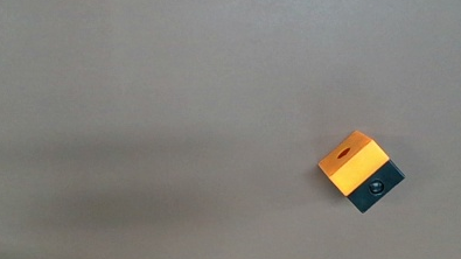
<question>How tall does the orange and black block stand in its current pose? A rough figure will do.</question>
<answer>75 mm</answer>
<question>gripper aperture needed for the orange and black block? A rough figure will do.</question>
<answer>71 mm</answer>
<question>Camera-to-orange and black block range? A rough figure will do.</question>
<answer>556 mm</answer>
